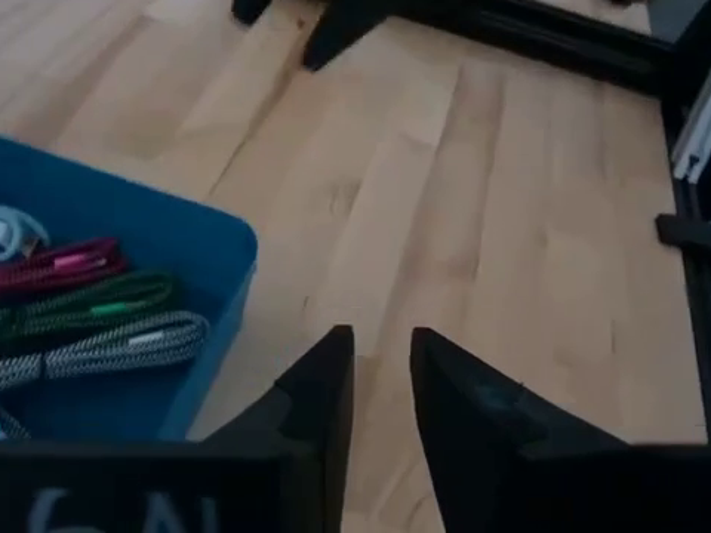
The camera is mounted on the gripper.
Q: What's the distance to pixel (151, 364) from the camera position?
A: 0.241 meters
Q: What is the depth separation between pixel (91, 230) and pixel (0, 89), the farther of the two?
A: 0.076 meters
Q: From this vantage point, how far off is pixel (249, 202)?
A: 0.320 meters
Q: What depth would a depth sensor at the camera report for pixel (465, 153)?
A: 0.382 meters
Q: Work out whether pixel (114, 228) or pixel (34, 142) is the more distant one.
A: Pixel (34, 142)
